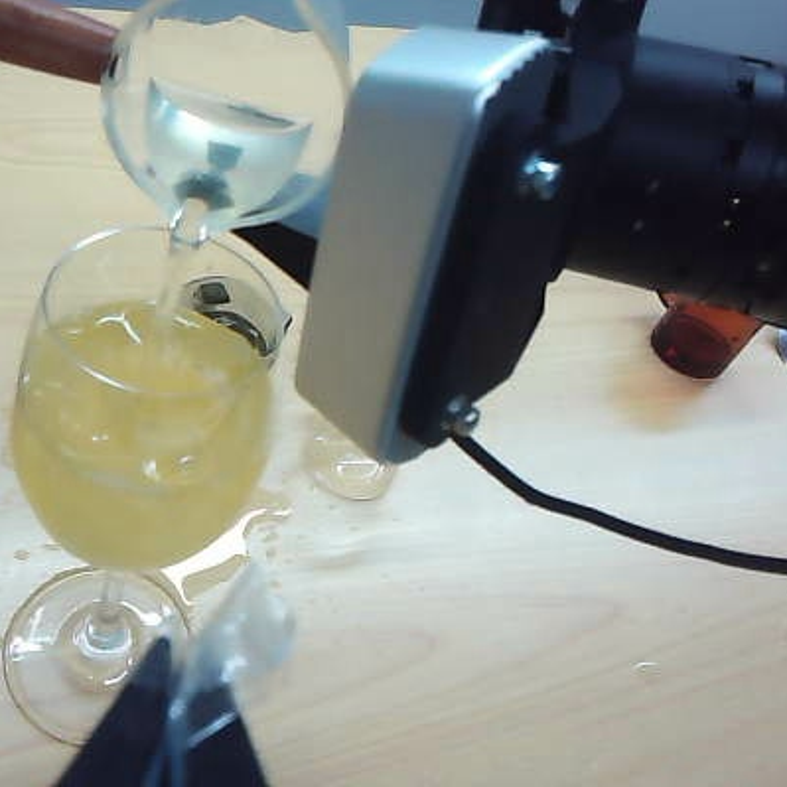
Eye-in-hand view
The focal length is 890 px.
Which way is the reddish-brown stub @ (14, 22) from the hand, and how far along each of the hand's axes in inches?
2.1 in left, 1.4 in up, 6.2 in forward
From the tips of the fingers, how far forward along the approach axis is the goblet @ (143, 432) in inches?
approx. 5.1 in
Would you say the goblet @ (143, 432) is left or right of the gripper?
left
Is the measuring cup @ (210, 79) still farther away than 8.9 in along the line the tool tip is pointing? (yes/no)
no
